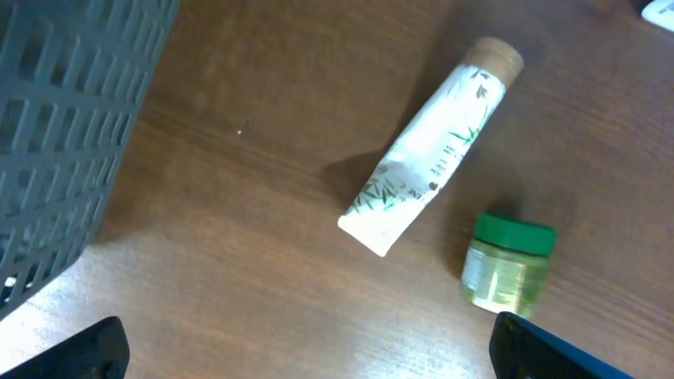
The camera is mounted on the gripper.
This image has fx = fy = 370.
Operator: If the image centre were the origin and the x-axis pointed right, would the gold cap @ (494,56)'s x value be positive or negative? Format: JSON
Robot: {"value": "positive"}
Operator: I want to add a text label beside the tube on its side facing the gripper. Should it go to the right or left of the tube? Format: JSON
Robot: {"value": "left"}
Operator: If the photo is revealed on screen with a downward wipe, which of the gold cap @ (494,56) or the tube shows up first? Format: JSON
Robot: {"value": "the gold cap"}
